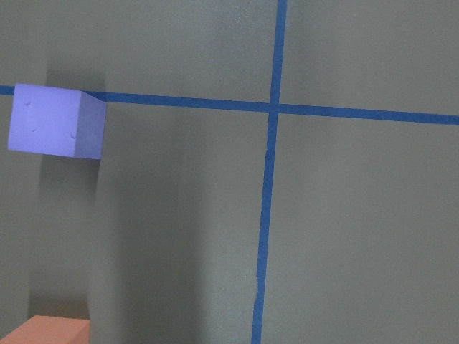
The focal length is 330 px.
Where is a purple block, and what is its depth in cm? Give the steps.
Pixel: (57, 120)
Edge pixels: (53, 155), (61, 88)
Apparent span = sqrt((61 - 53)^2 + (155 - 88)^2) = 67 px
Actual span ≈ 6.0 cm
Distance = focal length * actual span / apparent span = 330 * 6.0 / 67 = 29.6 cm
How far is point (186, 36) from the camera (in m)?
0.357
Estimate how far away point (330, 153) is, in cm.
35.6
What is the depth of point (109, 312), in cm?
35.6
